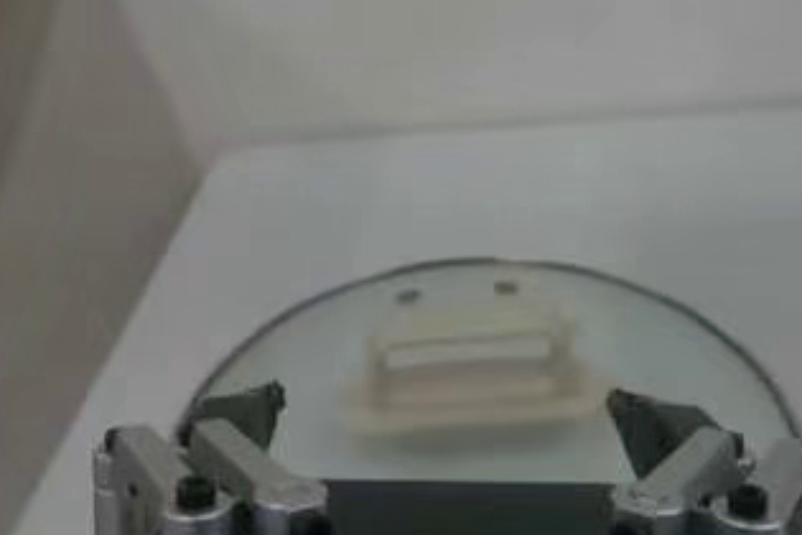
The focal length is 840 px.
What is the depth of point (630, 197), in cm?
55.5
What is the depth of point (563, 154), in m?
0.615
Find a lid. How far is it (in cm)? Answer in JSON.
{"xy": [449, 365], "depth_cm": 36.3}
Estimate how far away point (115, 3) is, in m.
0.649
